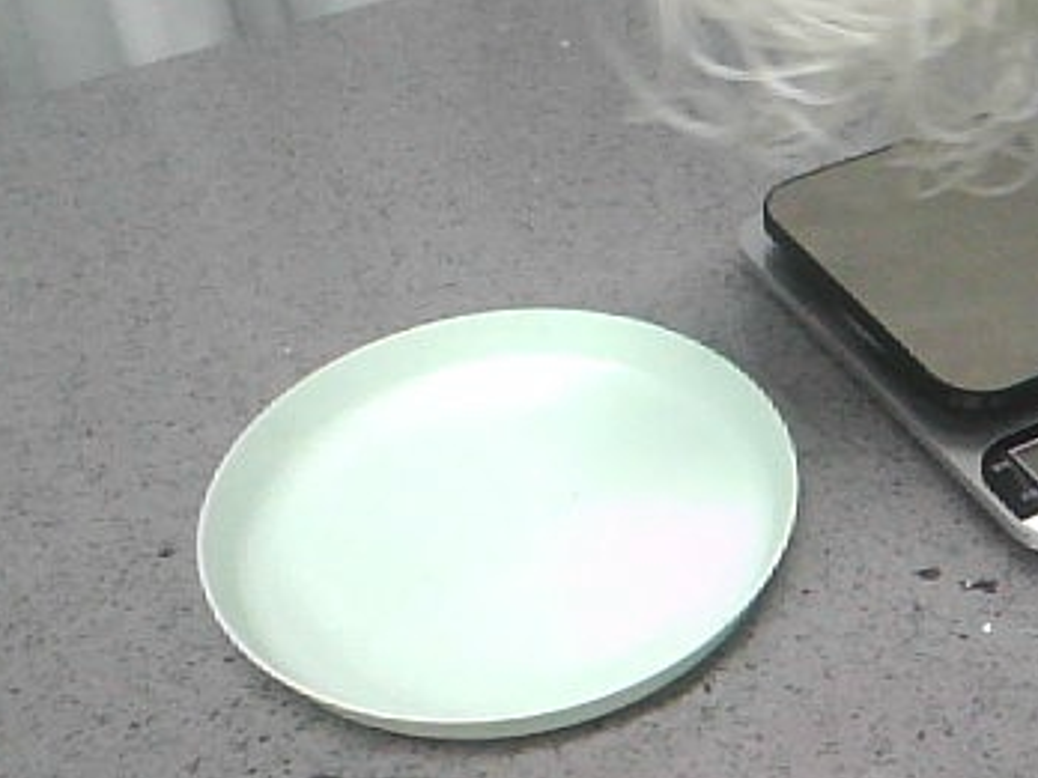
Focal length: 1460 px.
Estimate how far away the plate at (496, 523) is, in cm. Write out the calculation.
Real span ≈ 17.8 cm
Edges: (201, 524), (791, 524)
Apparent span = 791 - 201 = 590 px
Depth = focal length * real span / apparent span = 1460 * 17.8 / 590 = 44.0 cm
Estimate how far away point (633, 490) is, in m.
0.47
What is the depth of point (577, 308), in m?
0.55
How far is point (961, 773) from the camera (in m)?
0.39
